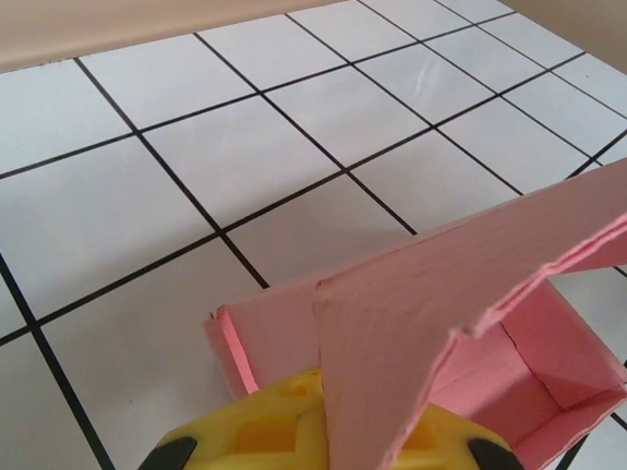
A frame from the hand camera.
how far away is the surface at (515, 33) from the camera in this shot
Answer: 19.4 inches
What's the 3D distance the surface at (592, 305) to the surface at (15, 187)?
Answer: 13.6 inches
Find the depth of the surface at (15, 187).
Answer: 9.6 inches
Estimate the camera's range to the surface at (466, 48).
Answer: 17.6 inches
Distance to the surface at (349, 11) exceeds distance to the surface at (592, 305) by how much?
Answer: 7.6 inches
If I drew a straight line from the surface at (515, 33) to the surface at (111, 55), how long would it be?
Answer: 17.0 inches
Tell me how far into the scene the surface at (111, 55) sits, measured from the camera.
Answer: 13.2 inches
i need the depth for the surface at (190, 88)
Answer: 12.8 inches
